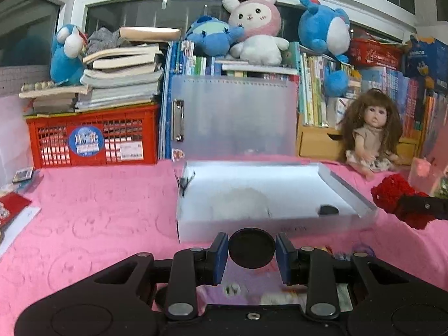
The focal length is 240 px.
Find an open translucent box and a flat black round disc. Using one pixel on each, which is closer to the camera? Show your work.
Open translucent box: pixel (352, 189), depth ≈ 41.8 cm
Flat black round disc: pixel (251, 247), depth ≈ 13.7 cm
Comparison: 13.7 < 41.8
Answer: flat black round disc
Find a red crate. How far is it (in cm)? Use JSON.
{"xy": [91, 133], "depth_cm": 49.1}
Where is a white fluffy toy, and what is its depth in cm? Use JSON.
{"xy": [238, 202], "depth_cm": 33.9}
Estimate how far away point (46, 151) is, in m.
0.467
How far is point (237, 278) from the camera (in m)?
0.205
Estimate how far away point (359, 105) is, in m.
0.608
